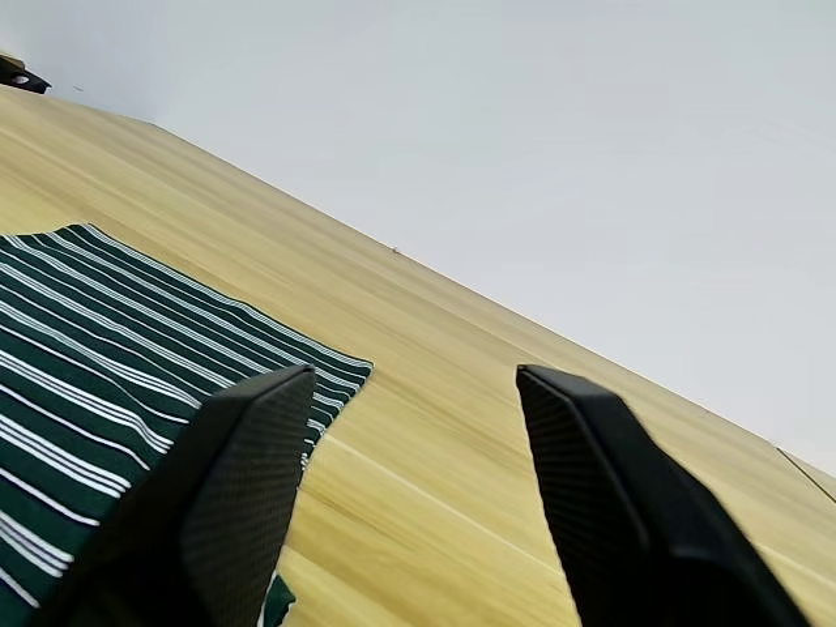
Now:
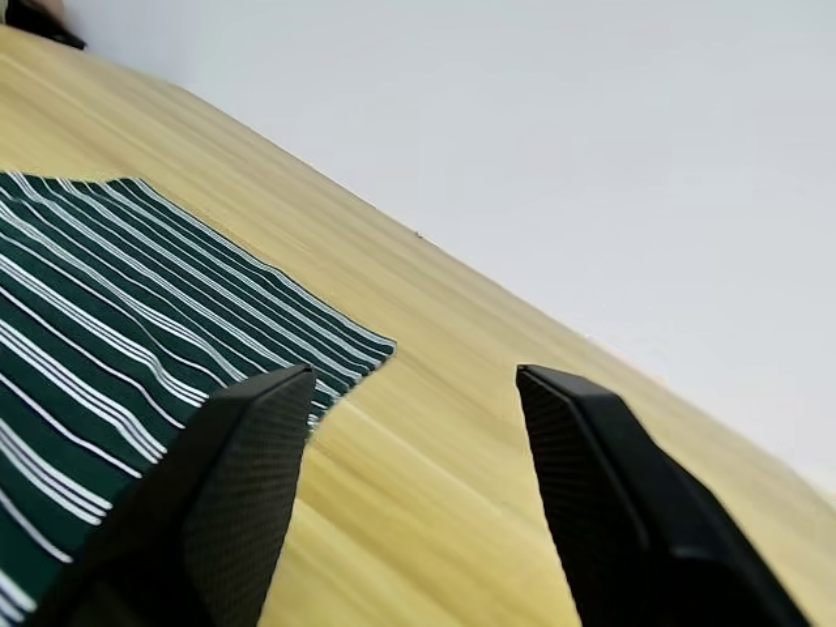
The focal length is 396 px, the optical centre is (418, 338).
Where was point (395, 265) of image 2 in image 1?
[371, 285]
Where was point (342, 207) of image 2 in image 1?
[315, 231]
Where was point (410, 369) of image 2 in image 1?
[391, 391]
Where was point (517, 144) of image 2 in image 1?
[481, 154]
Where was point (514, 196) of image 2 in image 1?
[483, 204]
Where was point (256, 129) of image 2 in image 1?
[223, 161]
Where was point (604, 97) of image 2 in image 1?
[559, 101]
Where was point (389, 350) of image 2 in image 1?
[367, 372]
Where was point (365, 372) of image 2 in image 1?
[345, 399]
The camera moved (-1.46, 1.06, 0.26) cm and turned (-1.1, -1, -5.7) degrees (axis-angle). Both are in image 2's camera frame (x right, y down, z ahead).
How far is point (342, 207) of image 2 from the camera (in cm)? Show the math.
In image 1: (315, 231)
Lens distortion: small
With the camera's turn undone = (315, 231) rotated by (1.1, 1, 5.7) degrees = (333, 214)
Parallax in x = 333 - 342 = -9 px, too small to triangulate
Estimated depth ≈ 64.6 cm
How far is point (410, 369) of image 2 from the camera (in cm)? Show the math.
In image 1: (391, 391)
Lens distortion: small
With the camera's turn undone = (391, 391) rotated by (1.1, 1, 5.7) degrees = (393, 381)
Parallax in x = 393 - 410 = -17 px
Pixels from centre = 393 - 418 = -25 px
Depth = (focal length × move right - pixels from centre × move ahead) / parallax = (396 × (-1.46) - (-25) × 0.26) / (-17) = (-578.16 - (-6.5)) / (-17) = -571.66 / (-17) = 33.6 cm
